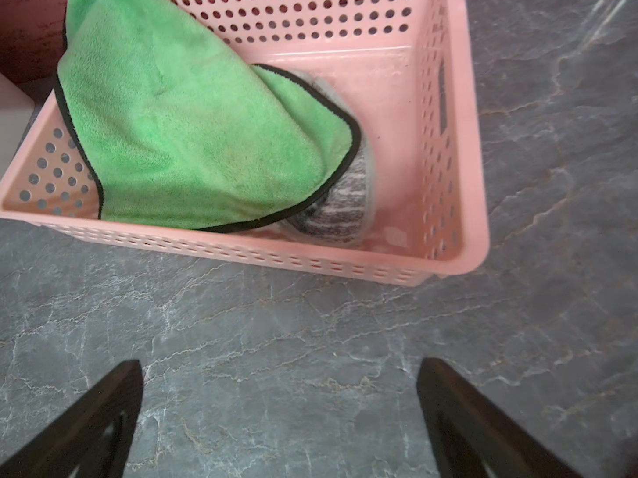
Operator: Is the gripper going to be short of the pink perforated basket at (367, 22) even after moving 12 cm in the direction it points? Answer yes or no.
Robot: Yes
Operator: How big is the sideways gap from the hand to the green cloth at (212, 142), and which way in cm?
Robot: 5.8 cm left
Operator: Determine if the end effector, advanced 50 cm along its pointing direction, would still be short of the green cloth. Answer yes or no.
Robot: No
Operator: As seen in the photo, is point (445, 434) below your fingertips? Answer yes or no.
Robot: Yes
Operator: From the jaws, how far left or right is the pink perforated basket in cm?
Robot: 8.9 cm right
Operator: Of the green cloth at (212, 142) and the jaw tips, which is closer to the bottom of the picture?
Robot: The jaw tips
